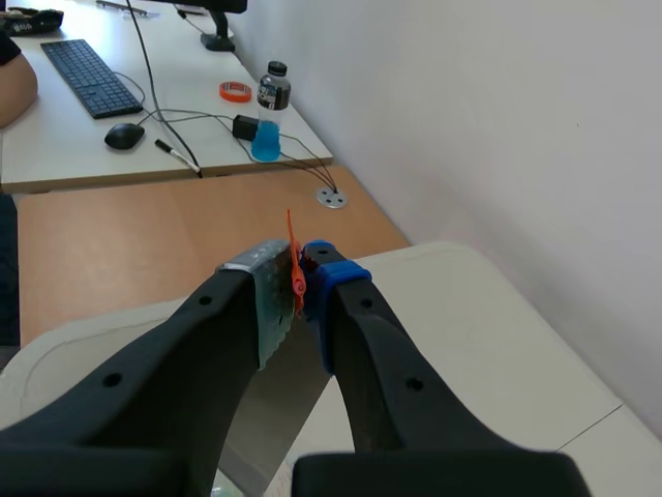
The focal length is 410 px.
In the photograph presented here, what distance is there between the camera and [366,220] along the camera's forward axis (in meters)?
0.945

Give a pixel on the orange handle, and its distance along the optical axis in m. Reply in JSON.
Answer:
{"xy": [295, 264], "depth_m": 0.123}

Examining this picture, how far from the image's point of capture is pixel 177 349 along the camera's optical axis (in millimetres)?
72

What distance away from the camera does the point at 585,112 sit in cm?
54.2

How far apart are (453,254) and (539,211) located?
0.612ft

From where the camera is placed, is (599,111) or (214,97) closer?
(599,111)

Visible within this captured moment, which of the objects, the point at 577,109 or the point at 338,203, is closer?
the point at 577,109

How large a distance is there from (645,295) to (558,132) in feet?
0.828

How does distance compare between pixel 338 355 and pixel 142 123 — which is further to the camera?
pixel 142 123

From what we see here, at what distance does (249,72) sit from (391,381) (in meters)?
1.497

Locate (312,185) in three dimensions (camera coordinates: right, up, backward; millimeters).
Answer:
(-59, 143, -969)

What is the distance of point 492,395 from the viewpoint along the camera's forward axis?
41.3 centimetres

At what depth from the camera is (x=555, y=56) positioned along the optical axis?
0.557 metres

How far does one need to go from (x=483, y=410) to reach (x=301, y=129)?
0.887 meters

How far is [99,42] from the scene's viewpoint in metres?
1.175

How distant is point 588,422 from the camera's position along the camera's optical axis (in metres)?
0.416

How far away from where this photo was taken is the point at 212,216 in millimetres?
821

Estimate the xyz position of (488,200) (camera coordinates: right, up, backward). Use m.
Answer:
(0.264, 0.080, -0.707)
